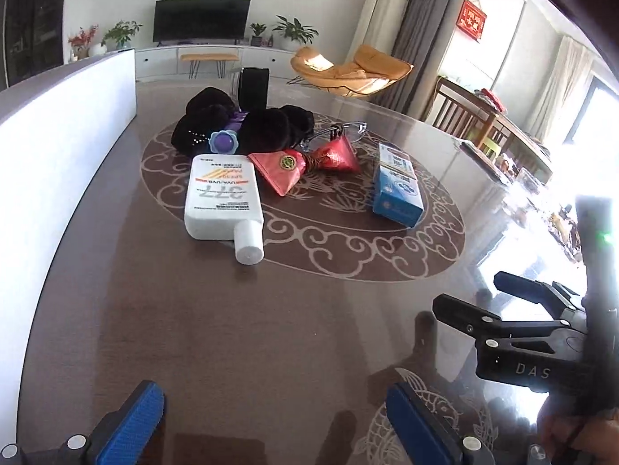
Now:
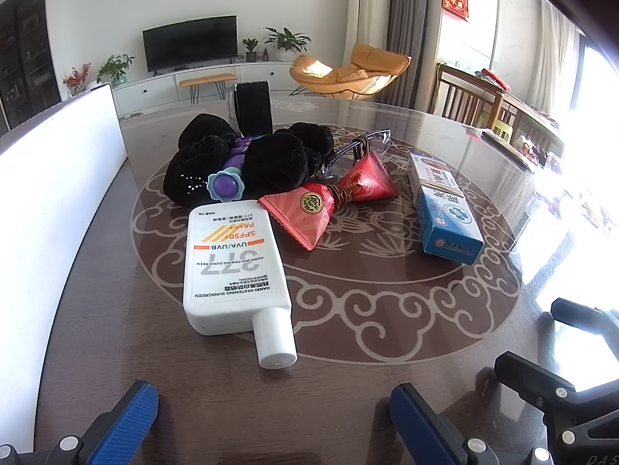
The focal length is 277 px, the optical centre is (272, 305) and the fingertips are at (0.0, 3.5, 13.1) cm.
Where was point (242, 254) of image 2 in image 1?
[231, 188]
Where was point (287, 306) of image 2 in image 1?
[260, 222]
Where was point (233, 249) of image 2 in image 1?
[224, 184]
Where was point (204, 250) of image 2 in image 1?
[203, 182]
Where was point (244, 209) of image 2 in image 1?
[236, 160]
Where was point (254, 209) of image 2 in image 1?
[243, 161]
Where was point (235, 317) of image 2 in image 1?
[221, 224]
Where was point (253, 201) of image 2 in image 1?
[243, 156]
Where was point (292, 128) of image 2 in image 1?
[282, 108]
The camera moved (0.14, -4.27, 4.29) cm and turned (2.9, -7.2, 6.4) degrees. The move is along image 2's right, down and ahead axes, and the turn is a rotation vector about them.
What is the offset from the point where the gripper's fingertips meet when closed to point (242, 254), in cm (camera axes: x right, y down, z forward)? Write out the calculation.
In image 1: (231, 188)
Lens distortion: too large to triangulate
Depth by eye ≈ 14.1 cm
Right of the camera = (x - centre x) * depth / focal length = (242 - 272) * 14.1 / 277 = -1.5 cm
Down from the camera = (y - centre y) * depth / focal length = (254 - 305) * 14.1 / 277 = -2.6 cm
From the fingertips = (right, down, depth) - fingertips = (-1.5, -2.6, 14.1) - (0.0, 3.5, 13.1) = (-1.5, -6.1, 1.0) cm
Between the fingers? no
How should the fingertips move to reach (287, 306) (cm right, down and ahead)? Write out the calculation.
In image 1: (260, 222)
Lens distortion: small
Corrected for the turn = (260, 222) rotated by (-2.9, 7.2, -6.4) degrees = (286, 237)
Shift in y = 237 - 306 = -69 px
Pixels from centre = 237 - 305 = -68 px
Depth = (focal length * move down - pixels from centre * move ahead) / shift = (277 * (-4.27) - (-68) * 4.29) / (-69) = (-1182.79 - (-291.72)) / (-69) = -891.07 / (-69) = 12.9 cm
Right of the camera = (x - centre x) * depth / focal length = (287 - 272) * 12.9 / 277 = 0.7 cm
Down from the camera = (y - centre y) * depth / focal length = (306 - 305) * 12.9 / 277 = 0.0 cm
From the fingertips = (right, down, depth) - fingertips = (0.7, 0.0, 12.9) - (0.0, 3.5, 13.1) = (0.7, -3.5, -0.2) cm
Between the fingers? no
